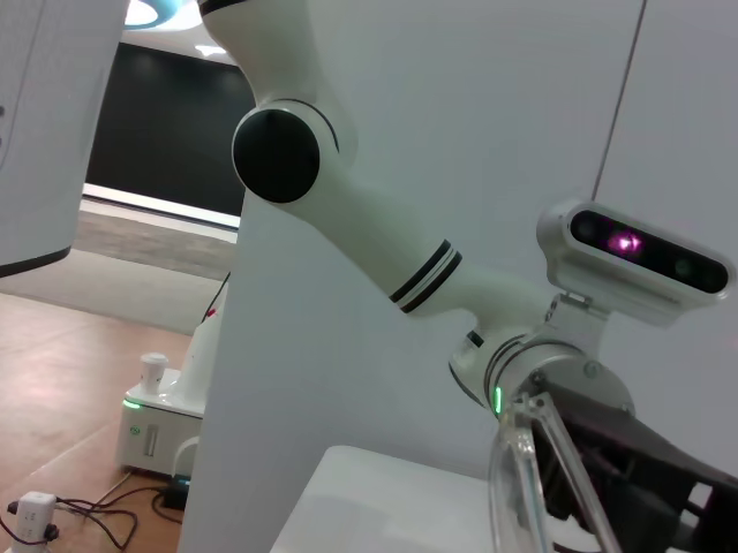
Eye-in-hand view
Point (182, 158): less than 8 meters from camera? Yes
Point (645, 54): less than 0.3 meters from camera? No
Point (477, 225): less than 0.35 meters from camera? No
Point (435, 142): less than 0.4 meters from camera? No
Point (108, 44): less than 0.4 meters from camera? Yes
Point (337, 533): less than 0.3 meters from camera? No
